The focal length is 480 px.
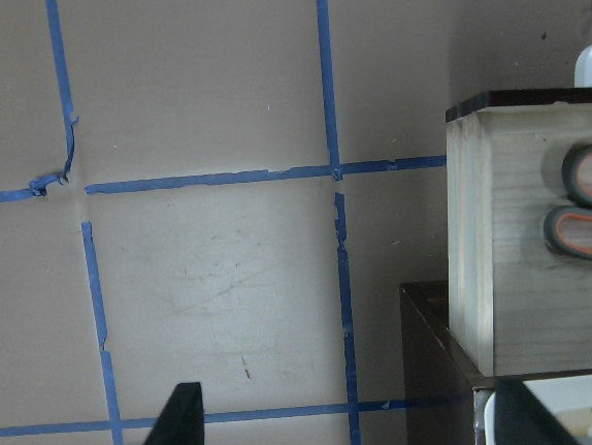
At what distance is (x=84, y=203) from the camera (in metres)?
0.46

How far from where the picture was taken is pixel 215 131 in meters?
0.44

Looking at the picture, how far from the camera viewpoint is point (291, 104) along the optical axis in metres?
0.44

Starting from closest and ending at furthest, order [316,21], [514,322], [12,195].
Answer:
[514,322], [316,21], [12,195]

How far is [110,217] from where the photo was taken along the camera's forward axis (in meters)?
0.46

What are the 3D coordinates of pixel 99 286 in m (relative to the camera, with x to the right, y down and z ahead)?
(-0.190, 0.062, 0.468)

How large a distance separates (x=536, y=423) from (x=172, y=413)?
93 mm

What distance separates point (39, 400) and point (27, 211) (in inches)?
7.55

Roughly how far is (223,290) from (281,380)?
0.11 meters

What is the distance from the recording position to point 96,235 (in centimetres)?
46.1

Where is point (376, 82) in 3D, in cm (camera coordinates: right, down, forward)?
(7.3, -12.7, 43.2)

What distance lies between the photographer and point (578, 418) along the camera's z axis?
0.25 metres

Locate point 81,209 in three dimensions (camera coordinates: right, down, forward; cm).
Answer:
(-20.2, -1.3, 45.7)

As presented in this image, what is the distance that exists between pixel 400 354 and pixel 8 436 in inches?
16.02

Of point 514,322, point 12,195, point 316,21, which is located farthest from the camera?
point 12,195

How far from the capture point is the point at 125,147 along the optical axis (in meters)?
0.45

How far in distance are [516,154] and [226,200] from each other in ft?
0.83

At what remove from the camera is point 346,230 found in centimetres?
45.3

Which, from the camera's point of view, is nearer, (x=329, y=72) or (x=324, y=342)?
(x=329, y=72)

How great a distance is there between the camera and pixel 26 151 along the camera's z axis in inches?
17.75

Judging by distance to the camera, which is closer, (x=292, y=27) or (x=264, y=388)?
(x=292, y=27)

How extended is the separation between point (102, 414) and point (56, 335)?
0.305 ft

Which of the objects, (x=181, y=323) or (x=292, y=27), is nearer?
(x=292, y=27)
